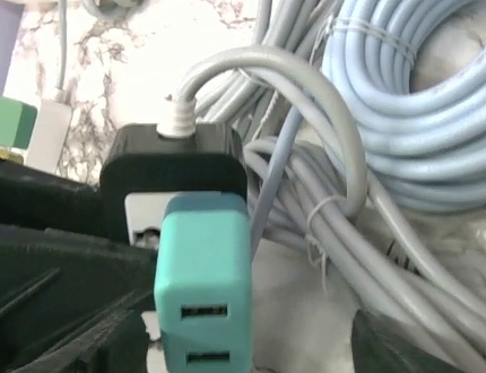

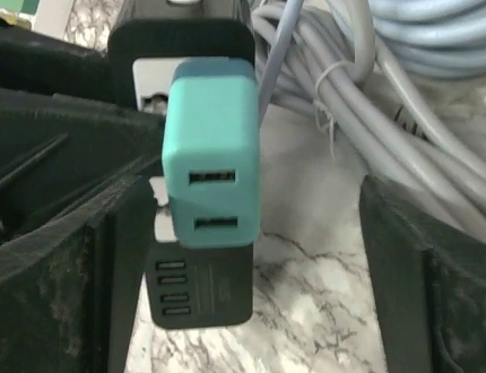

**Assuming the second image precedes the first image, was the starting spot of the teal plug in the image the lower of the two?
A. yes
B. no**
B

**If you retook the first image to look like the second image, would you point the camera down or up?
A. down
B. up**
A

